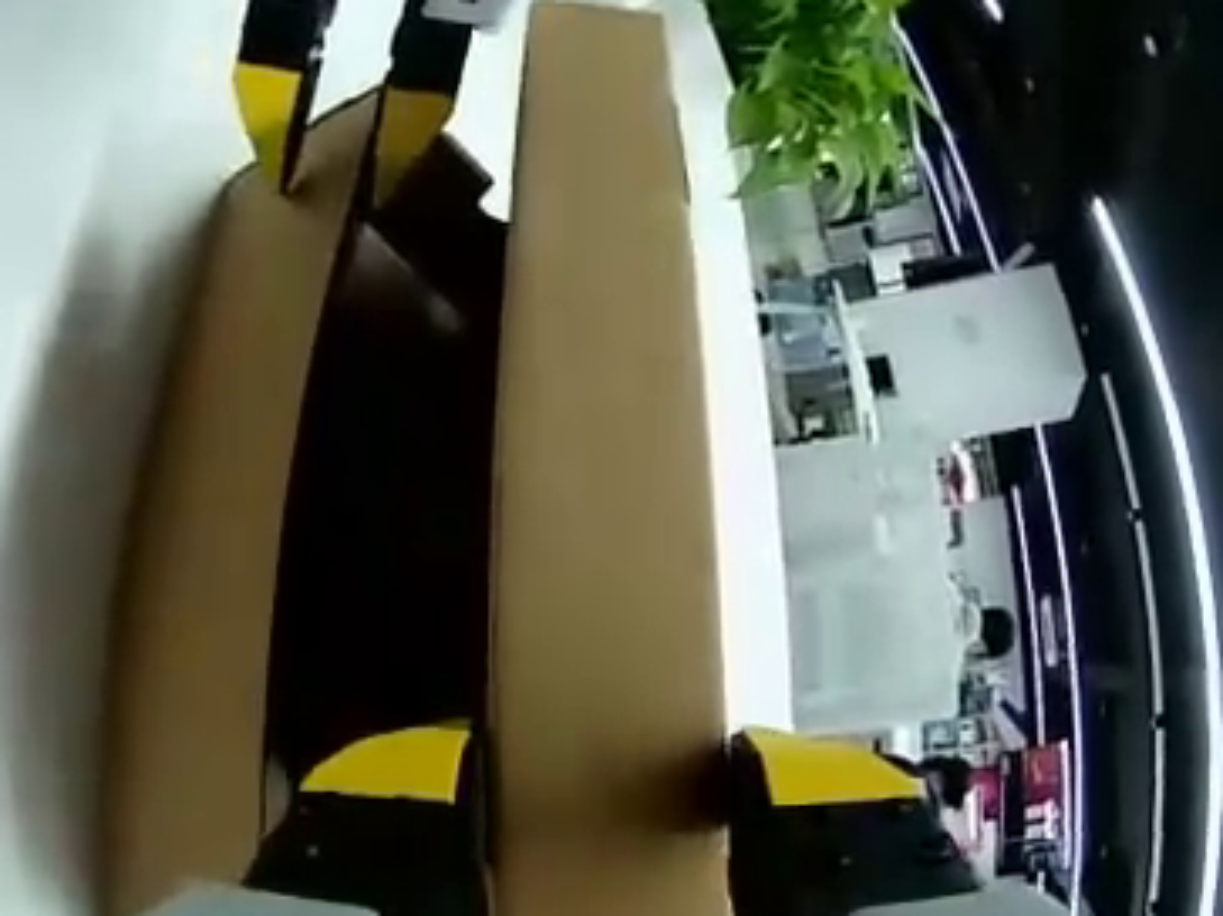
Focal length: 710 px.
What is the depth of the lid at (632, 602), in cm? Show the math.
Real size ≈ 3.9 cm
Opposite edges: (494, 607), (723, 600)
Size in the image = √((723 - 494)² + (607 - 600)²) = 229 px
Depth = focal length × real size / size in the image = 710 × 3.9 / 229 = 12.1 cm
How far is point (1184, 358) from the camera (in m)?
2.84
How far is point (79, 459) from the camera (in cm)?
18.1
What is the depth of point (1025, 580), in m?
4.74
